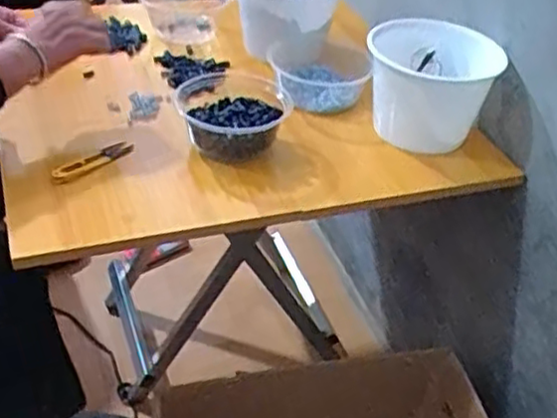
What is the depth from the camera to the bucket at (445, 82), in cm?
88.5
